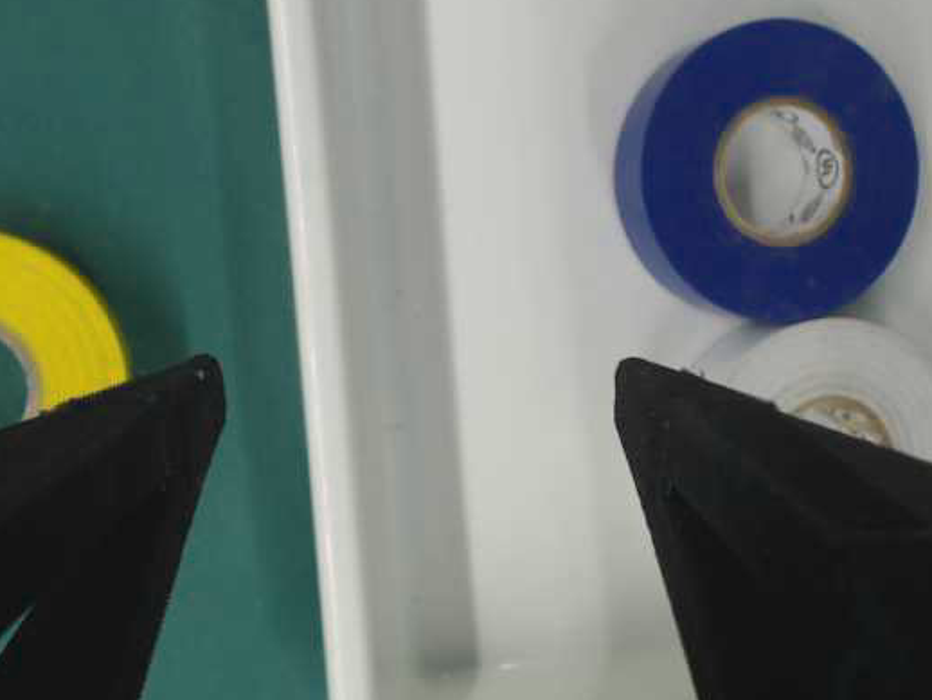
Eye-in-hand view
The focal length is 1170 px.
**Before I do anything, I need to know how wide the blue roll at (790, 270) is. Tell me briefly.**
Close to 7.7 centimeters.

**Distance, the white roll at (839, 373) to the blue roll at (790, 270)? Tell me briefly.**
2.9 centimeters

**Could you estimate how far the blue roll at (790, 270) is from the camera? Answer in a sentence.**
I'd say 29.1 centimeters.

